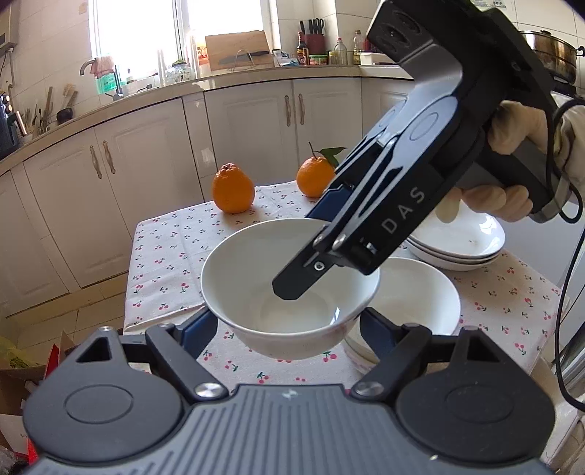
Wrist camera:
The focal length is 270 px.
Prompt: Starting from the middle of the photo, should the arm slide left or right to avoid the cherry-print cloth at (x=506, y=299)?
A) right
B) left
Response: B)

Prompt: Suppose the image is cut down the middle and the two halves trade places. Would the part of the cherry-print cloth at (x=506, y=299) then sit in the right-hand half?
A) no
B) yes
Response: A)

